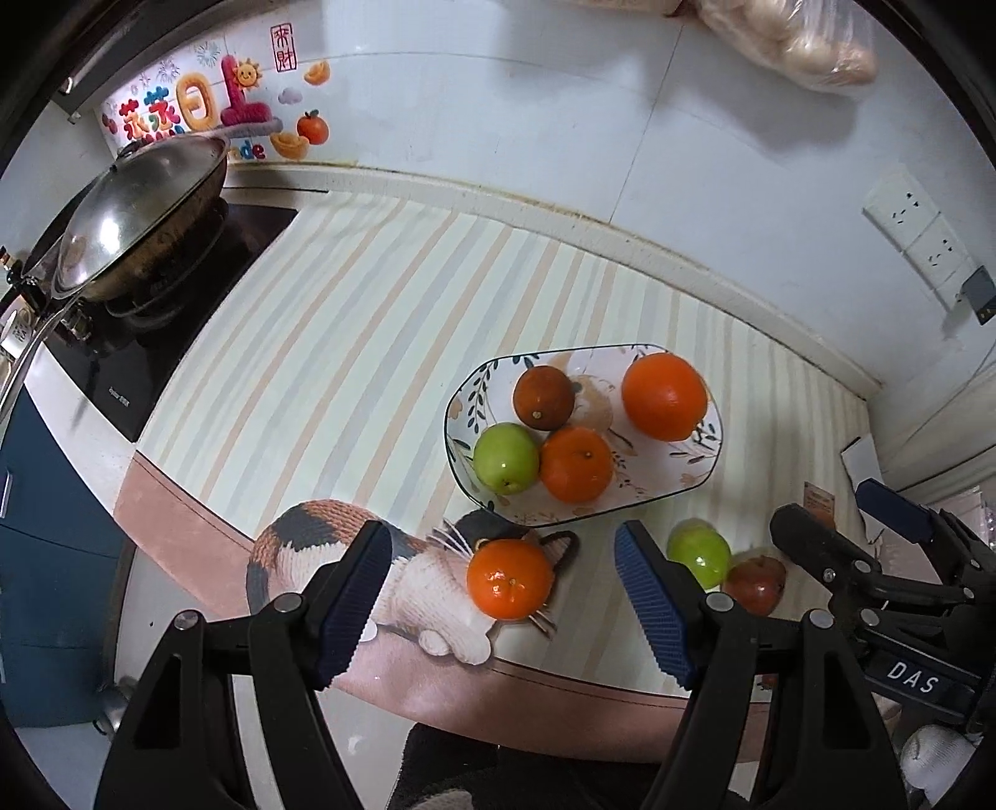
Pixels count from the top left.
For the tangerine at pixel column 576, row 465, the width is 6.1 cm.
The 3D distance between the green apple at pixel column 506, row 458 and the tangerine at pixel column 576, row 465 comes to 5.5 cm.
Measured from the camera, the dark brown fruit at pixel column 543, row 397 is 30.8 cm away.
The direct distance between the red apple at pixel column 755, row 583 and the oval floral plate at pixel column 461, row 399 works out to 31.8 cm.
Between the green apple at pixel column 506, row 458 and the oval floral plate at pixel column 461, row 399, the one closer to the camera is the green apple.
